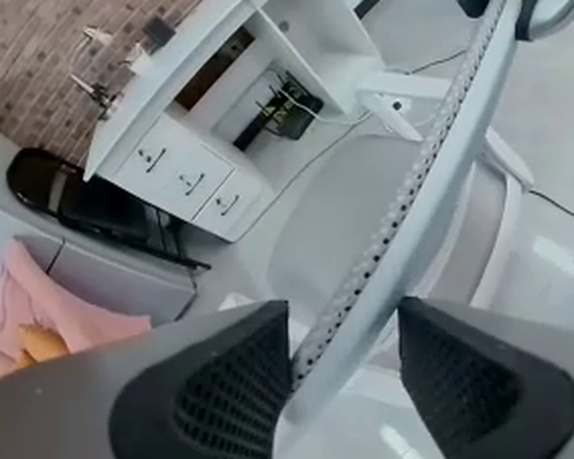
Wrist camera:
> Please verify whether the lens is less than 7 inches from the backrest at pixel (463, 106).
yes
